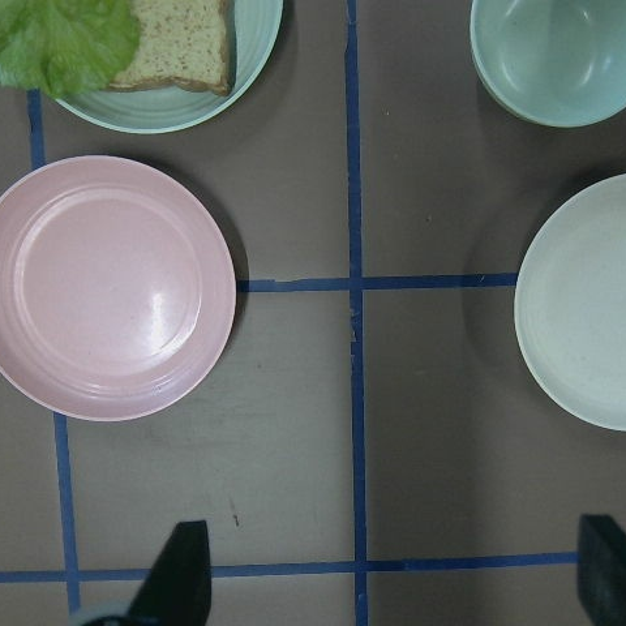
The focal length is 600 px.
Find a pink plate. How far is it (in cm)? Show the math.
Location: (102, 277)
Endpoints: (101, 157), (101, 419)
Span in pixels = 419 - 157 = 262 px
True span ≈ 20.0 cm
Depth = focal length × true span / span in pixels = 600 × 20.0 / 262 = 45.8 cm
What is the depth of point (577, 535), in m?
0.513
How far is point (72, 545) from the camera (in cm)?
50.4
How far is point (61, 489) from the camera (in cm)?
49.9
